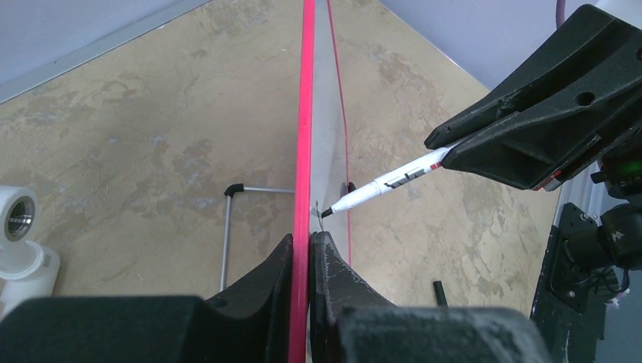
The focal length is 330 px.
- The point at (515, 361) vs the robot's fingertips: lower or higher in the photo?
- In the photo, the point at (515, 361) appears lower than the robot's fingertips.
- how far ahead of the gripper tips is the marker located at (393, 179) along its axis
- 4cm ahead.
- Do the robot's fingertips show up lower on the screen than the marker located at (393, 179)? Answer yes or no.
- Yes.
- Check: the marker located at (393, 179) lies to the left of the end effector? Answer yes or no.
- no
